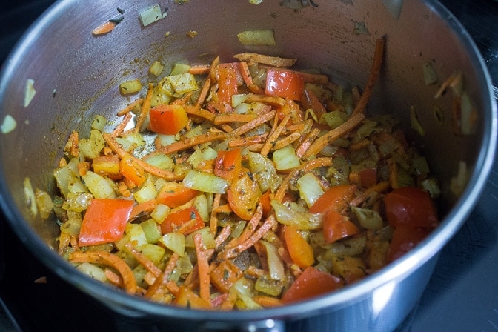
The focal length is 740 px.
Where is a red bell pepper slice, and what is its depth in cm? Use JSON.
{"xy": [311, 285], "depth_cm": 28.4}
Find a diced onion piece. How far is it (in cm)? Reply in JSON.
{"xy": [296, 216], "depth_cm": 31.4}
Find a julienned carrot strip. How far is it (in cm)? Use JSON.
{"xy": [138, 161], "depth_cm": 34.2}
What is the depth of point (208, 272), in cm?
29.8
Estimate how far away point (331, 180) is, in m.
0.333
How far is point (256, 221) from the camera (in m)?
0.319
